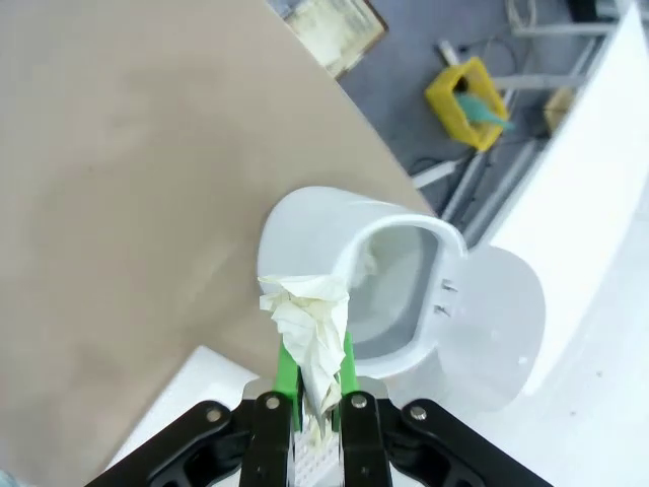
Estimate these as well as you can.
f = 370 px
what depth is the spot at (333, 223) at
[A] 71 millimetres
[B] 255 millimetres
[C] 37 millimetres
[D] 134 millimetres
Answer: [B] 255 millimetres
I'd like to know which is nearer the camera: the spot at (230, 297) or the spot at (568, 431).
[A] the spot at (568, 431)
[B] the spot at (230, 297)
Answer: [B] the spot at (230, 297)
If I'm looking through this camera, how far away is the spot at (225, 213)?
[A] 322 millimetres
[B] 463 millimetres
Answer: [A] 322 millimetres
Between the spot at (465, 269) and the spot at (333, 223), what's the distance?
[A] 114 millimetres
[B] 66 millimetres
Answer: [A] 114 millimetres
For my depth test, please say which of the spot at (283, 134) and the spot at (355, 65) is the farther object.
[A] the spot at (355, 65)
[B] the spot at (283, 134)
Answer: [A] the spot at (355, 65)
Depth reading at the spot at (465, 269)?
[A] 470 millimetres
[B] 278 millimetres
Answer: [B] 278 millimetres
